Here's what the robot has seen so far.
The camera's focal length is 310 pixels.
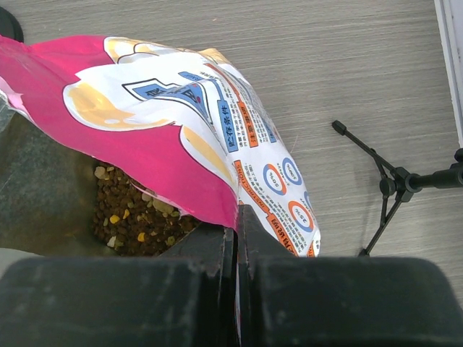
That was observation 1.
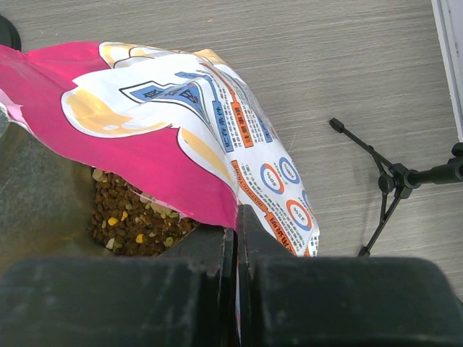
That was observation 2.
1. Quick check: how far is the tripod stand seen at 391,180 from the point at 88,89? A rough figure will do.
14 in
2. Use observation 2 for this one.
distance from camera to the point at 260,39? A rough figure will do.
18 in
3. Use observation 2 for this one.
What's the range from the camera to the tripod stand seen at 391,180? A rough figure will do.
14 in
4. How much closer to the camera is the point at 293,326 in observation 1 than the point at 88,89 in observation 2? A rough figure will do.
4 in
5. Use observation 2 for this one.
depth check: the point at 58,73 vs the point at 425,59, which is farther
the point at 425,59
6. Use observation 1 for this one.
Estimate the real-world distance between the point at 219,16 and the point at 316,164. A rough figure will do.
10 in
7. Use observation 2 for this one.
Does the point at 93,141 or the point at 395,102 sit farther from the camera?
the point at 395,102
